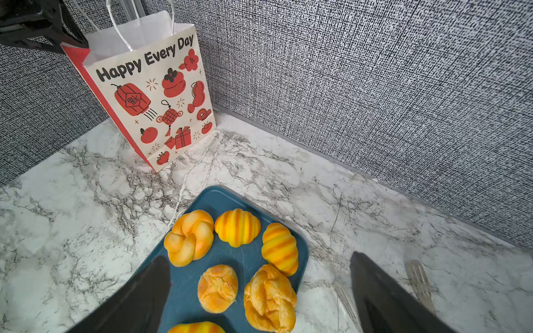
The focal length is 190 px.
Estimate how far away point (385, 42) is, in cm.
33.9
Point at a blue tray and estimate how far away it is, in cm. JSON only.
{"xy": [217, 200], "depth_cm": 44.0}
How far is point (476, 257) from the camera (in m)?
0.392
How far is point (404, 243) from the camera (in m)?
0.404
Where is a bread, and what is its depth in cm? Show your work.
Pixel: (269, 292)
Opposite edges: (244, 296), (296, 299)
Apparent size = √((296 - 244)² + (299 - 296)²) = 52 px
Real size ≈ 8.6 cm
Depth = focal length · real size / apparent size = 190 · 8.6 / 52 = 31.4 cm
